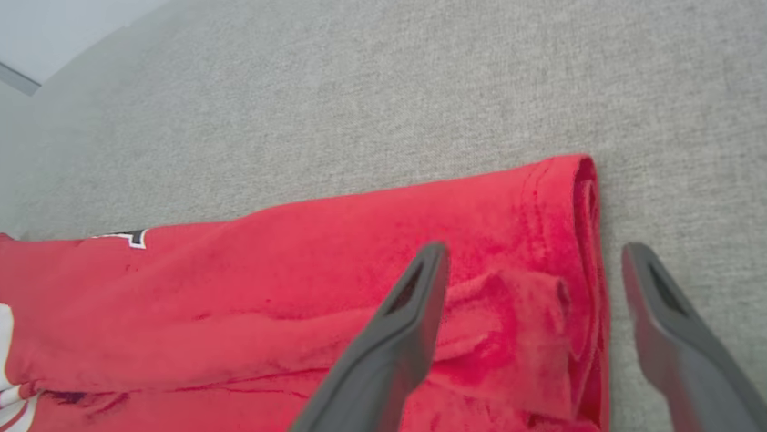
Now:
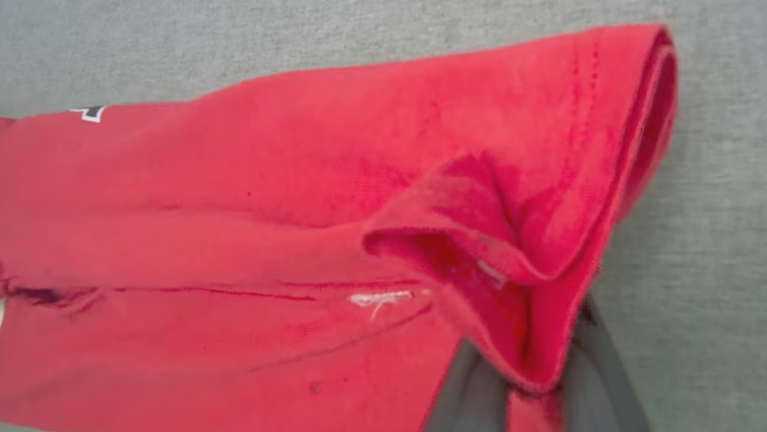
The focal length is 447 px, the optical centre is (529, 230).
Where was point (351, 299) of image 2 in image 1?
hidden
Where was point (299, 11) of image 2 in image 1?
[373, 112]
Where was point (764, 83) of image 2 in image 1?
out of view
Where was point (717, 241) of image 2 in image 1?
out of view
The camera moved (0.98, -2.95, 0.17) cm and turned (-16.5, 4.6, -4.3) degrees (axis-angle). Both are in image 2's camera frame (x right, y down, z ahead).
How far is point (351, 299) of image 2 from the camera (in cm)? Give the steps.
Match in image 1: hidden, so can't triangulate
Depth ~ 15.5 cm
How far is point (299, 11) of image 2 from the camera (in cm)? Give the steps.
Match in image 1: (373, 112)
Lens distortion: small
Corrected for the turn = (373, 112) rotated by (16.5, -4.6, 4.3) degrees = (323, -65)
Disparity in y = -65 - 11 = -76 px
Pixels from centre = -65 - 230 = -295 px
Depth = (focal length * move down - pixels from centre * move ahead) / disparity = (447 * (-2.95) - (-295) * 0.17) / (-76) = (-1318.65 - (-50.15)) / (-76) = -1268.5 / (-76) = 16.7 cm
